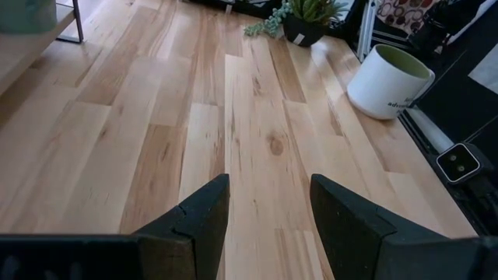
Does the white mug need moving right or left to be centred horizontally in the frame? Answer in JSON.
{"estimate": "left"}
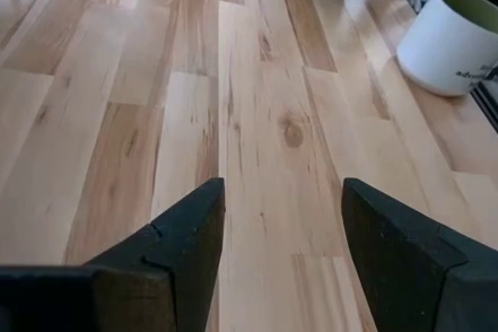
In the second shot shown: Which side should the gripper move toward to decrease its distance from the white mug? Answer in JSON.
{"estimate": "right"}
